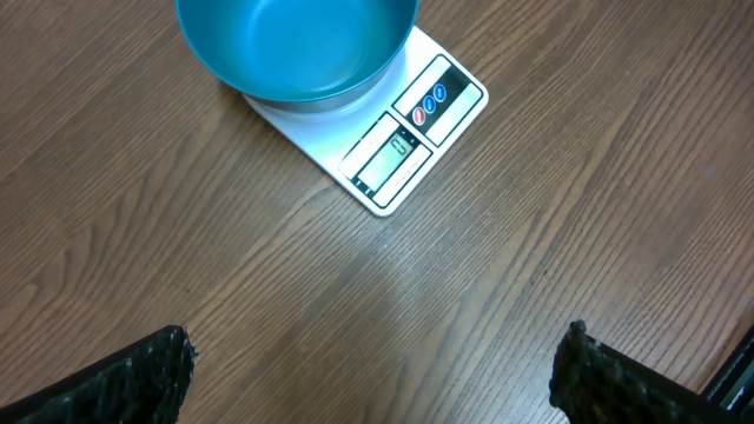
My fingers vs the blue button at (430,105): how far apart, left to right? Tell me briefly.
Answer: Best guess: 46 millimeters right.
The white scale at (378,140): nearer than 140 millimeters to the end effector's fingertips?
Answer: nope
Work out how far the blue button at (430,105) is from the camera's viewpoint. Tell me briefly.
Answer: Its depth is about 338 millimeters.
